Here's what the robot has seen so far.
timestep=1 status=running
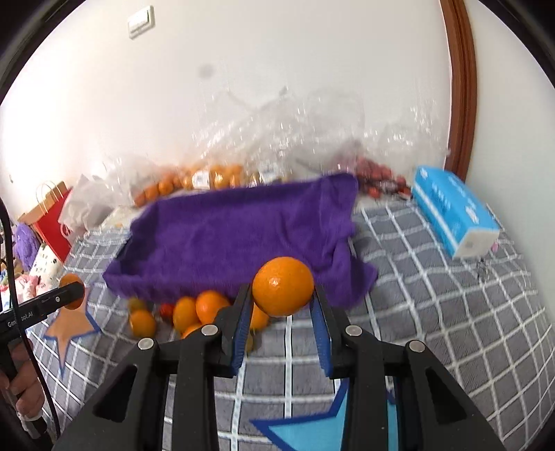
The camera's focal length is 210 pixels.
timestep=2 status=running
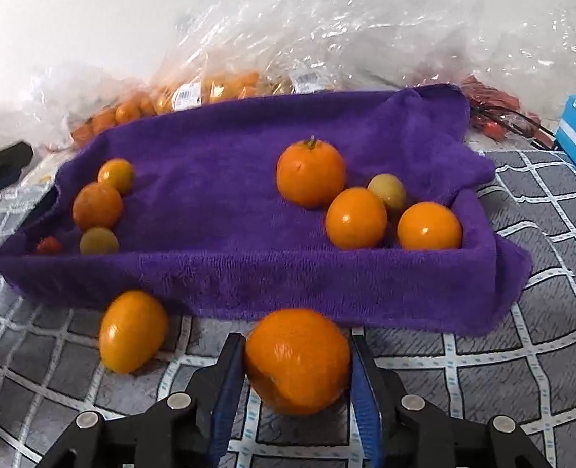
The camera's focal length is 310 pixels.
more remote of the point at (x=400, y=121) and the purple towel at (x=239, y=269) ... the point at (x=400, y=121)
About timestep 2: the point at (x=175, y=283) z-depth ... 0.136m
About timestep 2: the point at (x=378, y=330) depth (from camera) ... 0.131m
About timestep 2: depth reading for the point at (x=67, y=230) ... 0.221m
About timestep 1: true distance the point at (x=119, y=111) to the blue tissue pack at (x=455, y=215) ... 0.805m
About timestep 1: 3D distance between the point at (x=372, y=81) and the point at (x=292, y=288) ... 0.500m
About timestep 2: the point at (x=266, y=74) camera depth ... 0.329m
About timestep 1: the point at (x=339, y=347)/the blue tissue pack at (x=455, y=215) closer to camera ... the point at (x=339, y=347)
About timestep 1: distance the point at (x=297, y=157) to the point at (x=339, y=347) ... 0.346m
